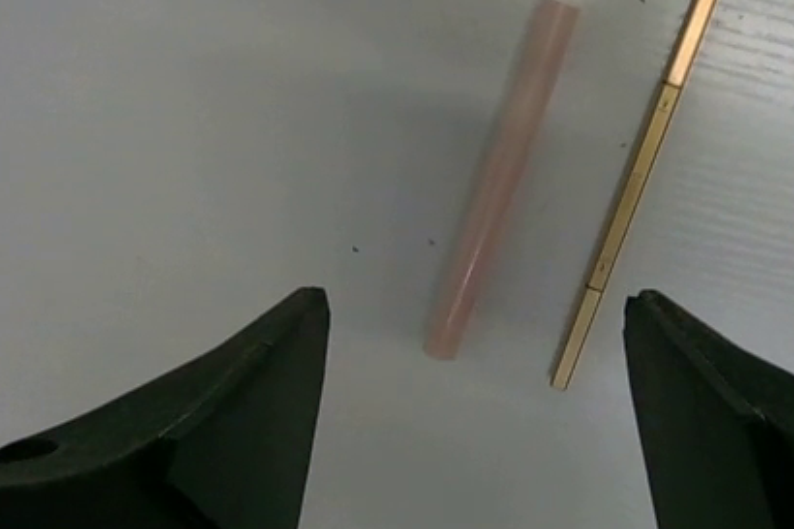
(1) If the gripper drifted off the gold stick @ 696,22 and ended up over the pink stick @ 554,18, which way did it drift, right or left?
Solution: left
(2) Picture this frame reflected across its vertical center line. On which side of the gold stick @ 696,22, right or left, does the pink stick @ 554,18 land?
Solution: right
